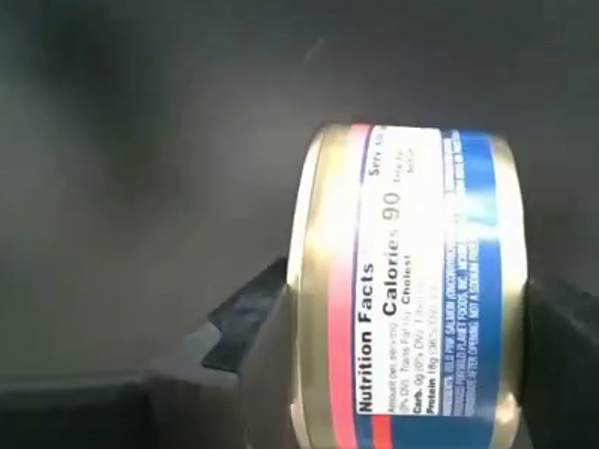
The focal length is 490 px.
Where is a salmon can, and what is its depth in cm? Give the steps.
Pixel: (409, 260)
Opposite edges: (290, 292), (523, 292)
Size in the image = 523 - 290 = 233 px
True size ≈ 4.2 cm
Distance from the camera = focal length * true size / size in the image = 490 * 4.2 / 233 = 8.8 cm
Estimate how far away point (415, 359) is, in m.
0.089
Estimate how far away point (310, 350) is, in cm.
8.9
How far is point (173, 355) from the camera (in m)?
0.065
